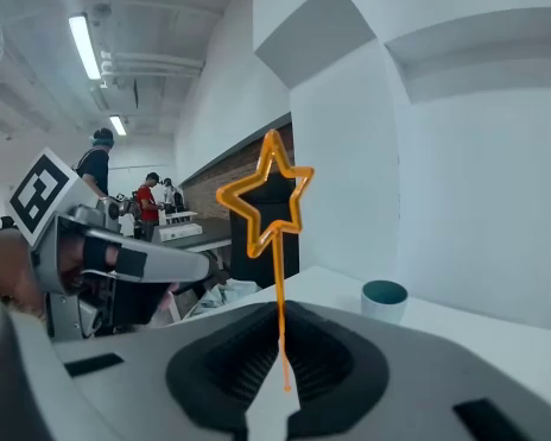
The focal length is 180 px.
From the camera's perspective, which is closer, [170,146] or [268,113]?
[268,113]

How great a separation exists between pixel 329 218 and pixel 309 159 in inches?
8.72

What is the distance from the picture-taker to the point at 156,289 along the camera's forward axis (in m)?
0.144

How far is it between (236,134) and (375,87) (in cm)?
105.4

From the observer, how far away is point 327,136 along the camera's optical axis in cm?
53.3

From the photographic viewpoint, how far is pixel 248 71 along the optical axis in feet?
3.224

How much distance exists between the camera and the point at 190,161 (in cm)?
286.6

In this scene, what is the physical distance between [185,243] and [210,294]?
519 mm

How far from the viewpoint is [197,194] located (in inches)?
130.90

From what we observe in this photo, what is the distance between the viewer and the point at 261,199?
951 millimetres

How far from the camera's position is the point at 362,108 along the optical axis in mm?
412

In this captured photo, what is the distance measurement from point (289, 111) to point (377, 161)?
0.513 metres

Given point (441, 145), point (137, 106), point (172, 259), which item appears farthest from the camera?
point (137, 106)

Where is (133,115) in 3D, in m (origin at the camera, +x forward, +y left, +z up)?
(3.095, 3.209, 2.319)

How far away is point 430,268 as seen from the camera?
45.8 centimetres

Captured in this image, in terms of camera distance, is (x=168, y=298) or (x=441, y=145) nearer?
(x=168, y=298)

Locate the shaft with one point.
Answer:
(280, 295)

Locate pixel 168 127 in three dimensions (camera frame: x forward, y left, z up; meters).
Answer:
(4.125, 2.913, 2.474)
